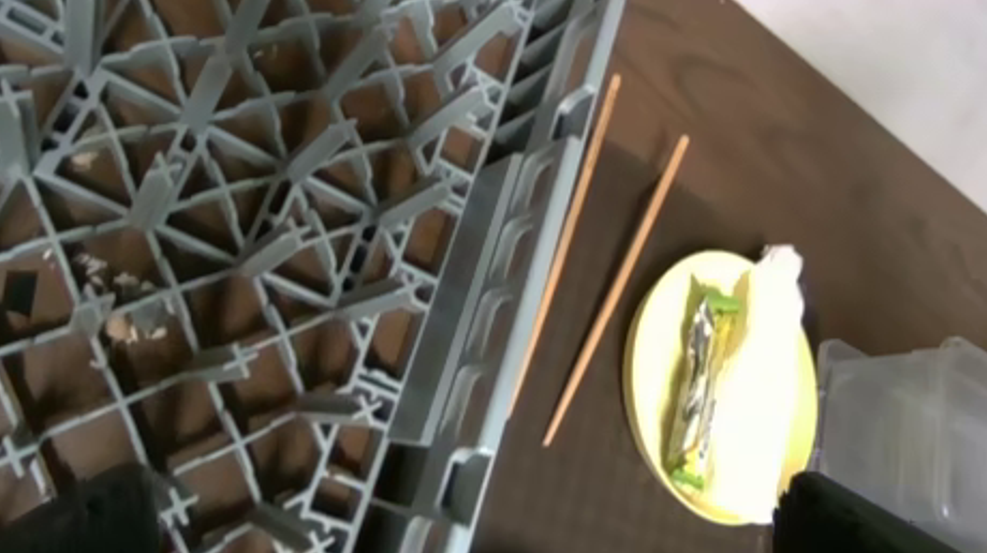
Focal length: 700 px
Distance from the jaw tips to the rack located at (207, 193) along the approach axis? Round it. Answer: 24 centimeters.
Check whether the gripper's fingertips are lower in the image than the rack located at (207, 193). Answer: Yes.
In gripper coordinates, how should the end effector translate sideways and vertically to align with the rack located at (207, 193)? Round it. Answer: 12 centimeters left; 4 centimeters down.
